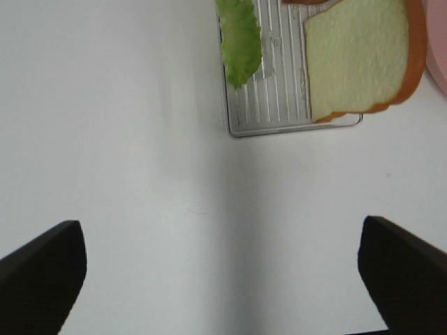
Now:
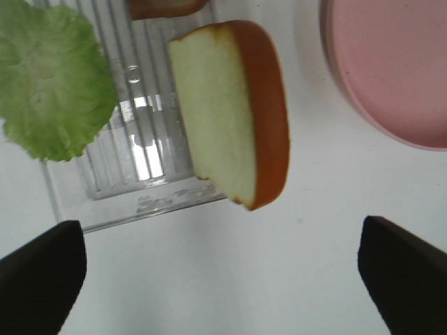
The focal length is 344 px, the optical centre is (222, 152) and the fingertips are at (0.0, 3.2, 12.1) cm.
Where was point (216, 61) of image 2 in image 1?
[369, 7]
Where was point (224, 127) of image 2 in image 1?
[369, 52]
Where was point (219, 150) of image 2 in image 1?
[361, 75]
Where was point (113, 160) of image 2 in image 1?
[252, 104]
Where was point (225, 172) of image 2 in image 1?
[366, 89]
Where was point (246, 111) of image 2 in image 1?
[401, 25]
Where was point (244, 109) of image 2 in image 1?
[399, 25]
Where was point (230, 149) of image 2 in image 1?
[377, 66]
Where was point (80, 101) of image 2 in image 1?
[241, 54]
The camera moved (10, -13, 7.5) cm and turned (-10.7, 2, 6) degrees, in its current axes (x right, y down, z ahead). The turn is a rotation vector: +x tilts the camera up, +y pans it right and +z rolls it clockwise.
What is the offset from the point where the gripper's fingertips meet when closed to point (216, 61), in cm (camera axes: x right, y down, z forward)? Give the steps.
Match in image 1: (369, 7)
Lens distortion: small
Without the rotation = (369, 7) rotated by (10.7, -2, -6) degrees = (349, -89)
Disparity in y = -89 - 61 = -150 px
Pixels from centre = -89 - 152 = -241 px
Depth = (focal length · move down - pixels from centre · move ahead) / disparity = (344 · (-13) - (-241) · 7.5) / (-150) = (-4472 - (-1807.5)) / (-150) = -2664.5 / (-150) = 17.8 cm
Right of the camera = (x - centre x) · depth / focal length = (216 - 222) · 17.8 / 344 = -0.3 cm
Down from the camera = (y - centre y) · depth / focal length = (61 - 152) · 17.8 / 344 = -4.7 cm
Offset = (right, down, depth) - fingertips = (-0.3, -4.7, 17.8) - (0.0, 3.2, 12.1) = (-0.3, -7.9, 5.7) cm
Between the fingers? no
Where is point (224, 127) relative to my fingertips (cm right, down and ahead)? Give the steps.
Match in image 1: (369, 52)
Lens distortion: small
Without the rotation = (369, 52) rotated by (10.7, -2, -6) degrees = (351, -36)
Disparity in y = -36 - 127 = -163 px
Pixels from centre = -36 - 152 = -188 px
Depth = (focal length · move down - pixels from centre · move ahead) / disparity = (344 · (-13) - (-188) · 7.5) / (-163) = (-4472 - (-1410)) / (-163) = -3062 / (-163) = 18.8 cm
Right of the camera = (x - centre x) · depth / focal length = (224 - 222) · 18.8 / 344 = 0.1 cm
Down from the camera = (y - centre y) · depth / focal length = (127 - 152) · 18.8 / 344 = -1.4 cm
Offset = (right, down, depth) - fingertips = (0.1, -1.4, 18.8) - (0.0, 3.2, 12.1) = (0.1, -4.6, 6.7) cm
Between the fingers? no
